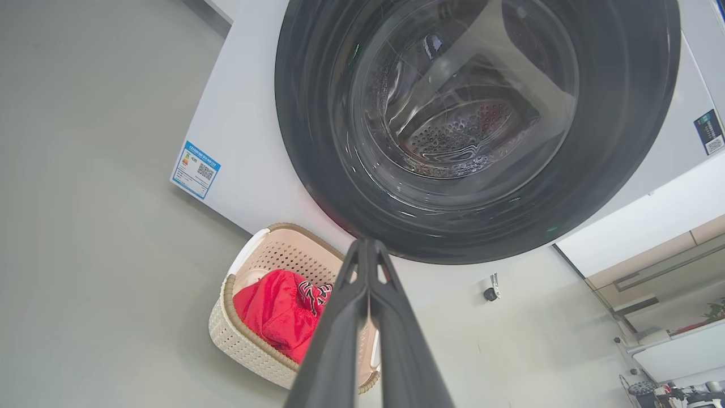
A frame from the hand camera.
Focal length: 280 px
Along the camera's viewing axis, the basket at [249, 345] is 361 mm out.
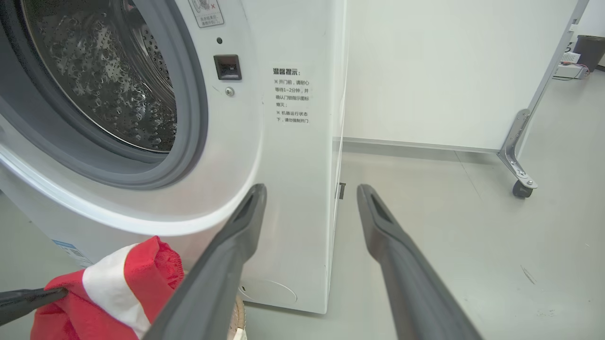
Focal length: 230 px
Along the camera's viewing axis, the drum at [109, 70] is 537 mm out.
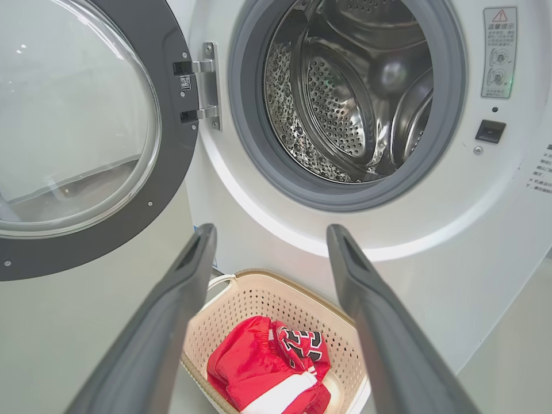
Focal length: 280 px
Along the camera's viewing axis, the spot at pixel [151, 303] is 71 mm out.
